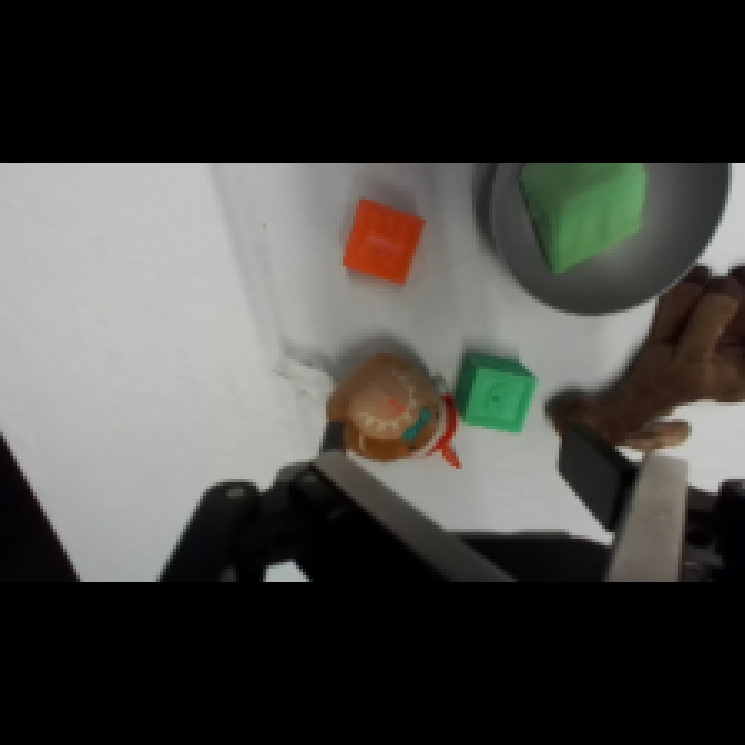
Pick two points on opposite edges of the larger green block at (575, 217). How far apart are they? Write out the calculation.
Real span ≈ 9.2 cm
Edges: (530, 217), (640, 217)
Span in the image = 640 - 530 = 110 px
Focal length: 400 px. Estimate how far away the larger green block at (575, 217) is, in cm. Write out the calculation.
Distance from the camera = focal length · real span / span in the image = 400 · 9.2 / 110 = 33.5 cm
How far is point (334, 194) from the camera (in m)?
0.368
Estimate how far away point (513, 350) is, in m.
0.411
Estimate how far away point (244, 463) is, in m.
0.464
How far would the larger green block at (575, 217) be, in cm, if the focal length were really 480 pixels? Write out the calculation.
Distance from the camera = focal length · real span / span in the image = 480 · 9.2 / 110 = 40.1 cm
